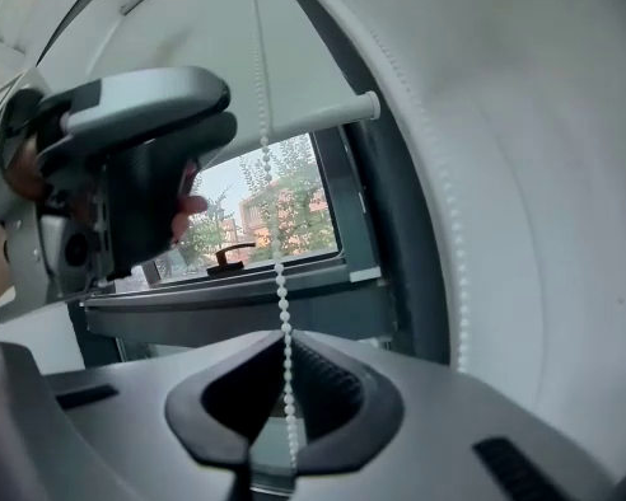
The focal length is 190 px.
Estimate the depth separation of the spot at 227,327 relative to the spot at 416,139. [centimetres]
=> approx. 10.3 cm
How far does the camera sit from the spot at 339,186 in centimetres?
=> approx. 20.0 cm
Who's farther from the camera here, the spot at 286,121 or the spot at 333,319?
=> the spot at 333,319
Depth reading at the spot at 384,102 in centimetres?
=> approx. 15.5 cm
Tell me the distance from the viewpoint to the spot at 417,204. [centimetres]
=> approx. 15.4 cm
